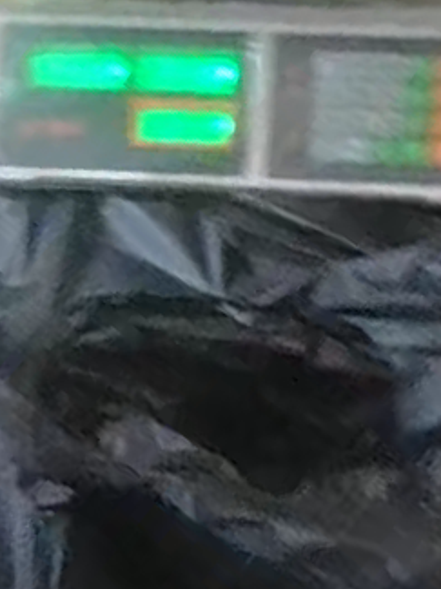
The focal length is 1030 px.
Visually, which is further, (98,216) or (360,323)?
(98,216)

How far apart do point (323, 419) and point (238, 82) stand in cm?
21.1

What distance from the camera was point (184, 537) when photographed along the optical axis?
1.839 feet

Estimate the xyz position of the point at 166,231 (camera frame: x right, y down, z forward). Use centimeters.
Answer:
(-3.5, -4.1, 65.0)

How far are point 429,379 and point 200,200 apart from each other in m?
0.183

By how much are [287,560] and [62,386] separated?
14.0cm

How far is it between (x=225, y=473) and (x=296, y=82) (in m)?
0.257

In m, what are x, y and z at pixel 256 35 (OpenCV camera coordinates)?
(0.022, -0.158, 0.618)

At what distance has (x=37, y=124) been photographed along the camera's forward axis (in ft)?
2.086

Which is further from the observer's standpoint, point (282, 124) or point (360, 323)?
point (282, 124)

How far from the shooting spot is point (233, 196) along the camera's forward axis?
0.631 meters

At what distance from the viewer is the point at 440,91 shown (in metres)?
0.619

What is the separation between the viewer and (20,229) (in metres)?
0.646

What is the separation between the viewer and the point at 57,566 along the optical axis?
1.849ft

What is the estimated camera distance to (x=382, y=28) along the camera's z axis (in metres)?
0.609

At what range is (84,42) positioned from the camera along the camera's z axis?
2.027ft

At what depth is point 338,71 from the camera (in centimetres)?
62.1

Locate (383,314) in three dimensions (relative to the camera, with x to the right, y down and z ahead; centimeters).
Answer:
(8.8, 1.0, 56.3)

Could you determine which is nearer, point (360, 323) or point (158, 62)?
point (360, 323)

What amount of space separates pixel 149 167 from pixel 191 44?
0.265ft

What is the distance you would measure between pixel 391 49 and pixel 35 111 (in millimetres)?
222
